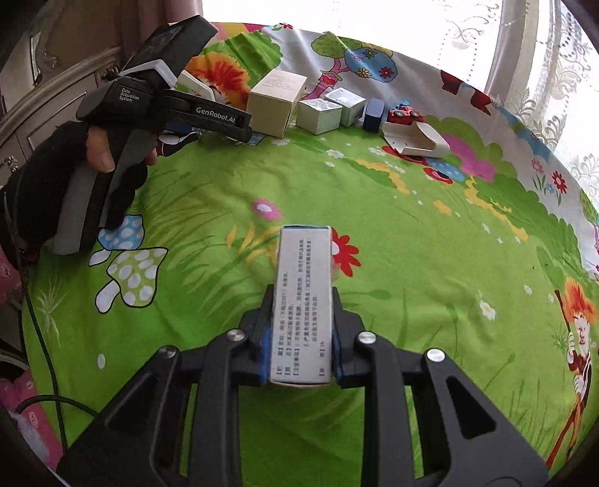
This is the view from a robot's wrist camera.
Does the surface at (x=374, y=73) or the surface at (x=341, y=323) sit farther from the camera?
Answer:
The surface at (x=374, y=73)
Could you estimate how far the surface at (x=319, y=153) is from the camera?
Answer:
Approximately 0.234 m
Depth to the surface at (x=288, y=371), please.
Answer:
Approximately 0.075 m
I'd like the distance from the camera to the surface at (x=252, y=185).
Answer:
Approximately 0.193 m
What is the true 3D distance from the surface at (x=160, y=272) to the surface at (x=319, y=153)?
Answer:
Approximately 0.188 m
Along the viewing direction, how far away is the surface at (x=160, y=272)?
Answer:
Approximately 0.131 m
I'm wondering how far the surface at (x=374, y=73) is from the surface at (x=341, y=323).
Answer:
Approximately 0.387 m
